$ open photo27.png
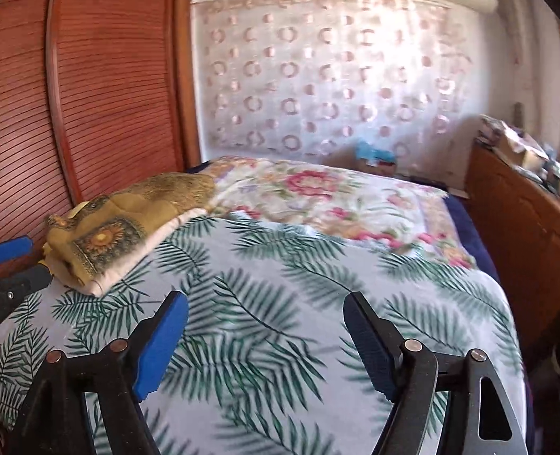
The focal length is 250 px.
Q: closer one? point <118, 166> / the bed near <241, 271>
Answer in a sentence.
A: I'd say the bed near <241, 271>.
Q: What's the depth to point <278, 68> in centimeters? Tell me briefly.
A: Maybe 173.0 centimeters.
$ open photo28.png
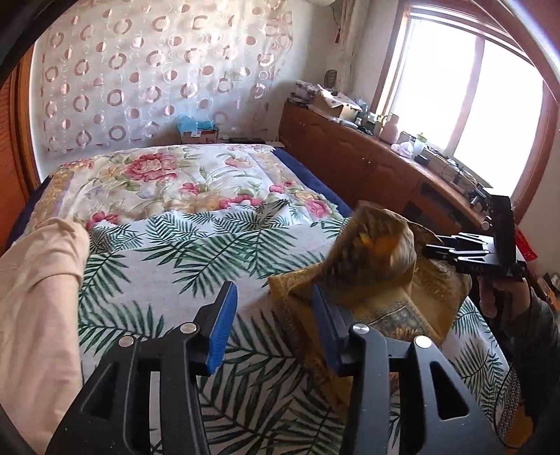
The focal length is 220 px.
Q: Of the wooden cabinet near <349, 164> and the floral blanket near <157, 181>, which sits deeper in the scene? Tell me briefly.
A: Looks like the wooden cabinet.
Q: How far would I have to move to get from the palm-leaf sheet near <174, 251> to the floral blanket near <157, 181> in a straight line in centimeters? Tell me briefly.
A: Around 71.2 centimeters.
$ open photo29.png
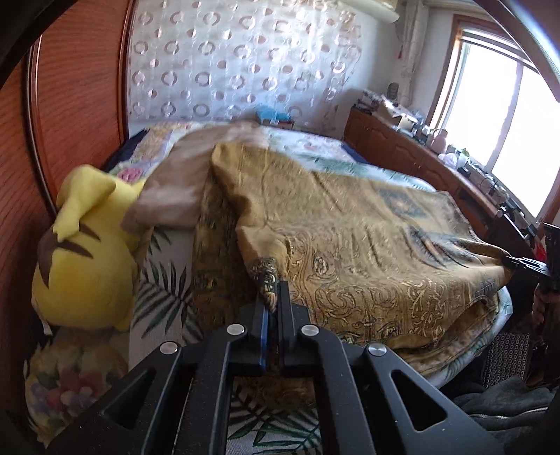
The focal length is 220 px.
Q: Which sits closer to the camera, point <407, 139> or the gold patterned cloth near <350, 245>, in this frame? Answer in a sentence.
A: The closer one is the gold patterned cloth near <350, 245>.
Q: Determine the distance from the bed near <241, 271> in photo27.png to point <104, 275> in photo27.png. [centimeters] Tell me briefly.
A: Around 19.8 centimeters.
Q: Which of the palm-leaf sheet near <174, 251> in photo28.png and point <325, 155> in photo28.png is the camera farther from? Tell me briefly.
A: Point <325, 155> in photo28.png, by depth.
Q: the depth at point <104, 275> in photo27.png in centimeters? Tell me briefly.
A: Roughly 28.2 centimeters from the viewpoint.
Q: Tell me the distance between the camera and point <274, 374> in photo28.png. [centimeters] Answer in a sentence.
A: I'd estimate 15.2 centimeters.
